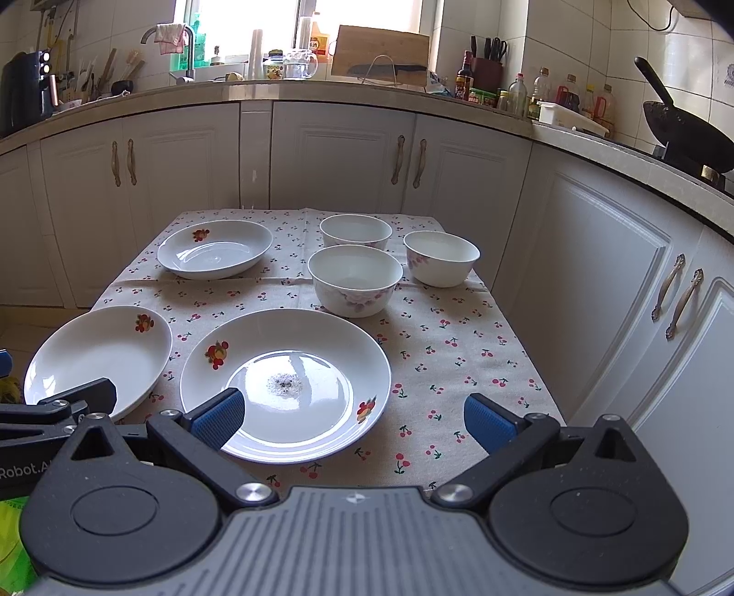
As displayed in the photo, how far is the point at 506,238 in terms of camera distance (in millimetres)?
1040

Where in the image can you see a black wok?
(688, 129)

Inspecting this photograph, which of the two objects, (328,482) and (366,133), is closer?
(328,482)

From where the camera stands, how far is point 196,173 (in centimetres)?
83.2

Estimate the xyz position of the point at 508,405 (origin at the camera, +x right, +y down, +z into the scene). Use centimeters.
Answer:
(15.1, 9.0, 30.6)

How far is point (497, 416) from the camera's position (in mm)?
104

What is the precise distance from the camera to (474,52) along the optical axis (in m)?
0.997

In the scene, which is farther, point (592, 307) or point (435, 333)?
point (592, 307)

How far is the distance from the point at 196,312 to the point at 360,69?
1.111 metres

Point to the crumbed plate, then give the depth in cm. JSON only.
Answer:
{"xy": [285, 381], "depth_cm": 30.7}

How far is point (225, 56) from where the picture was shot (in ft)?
3.362

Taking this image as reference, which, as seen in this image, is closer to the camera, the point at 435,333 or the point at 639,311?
the point at 435,333

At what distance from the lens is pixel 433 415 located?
294 mm

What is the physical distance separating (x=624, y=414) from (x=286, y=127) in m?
1.053

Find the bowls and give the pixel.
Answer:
(354, 280)

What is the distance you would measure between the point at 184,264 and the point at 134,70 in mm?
1235

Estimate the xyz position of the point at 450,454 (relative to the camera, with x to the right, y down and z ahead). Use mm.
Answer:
(78, 116, 260)

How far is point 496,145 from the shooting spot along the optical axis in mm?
849

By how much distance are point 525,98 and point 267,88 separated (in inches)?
34.70

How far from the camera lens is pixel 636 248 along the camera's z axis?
1.690 ft
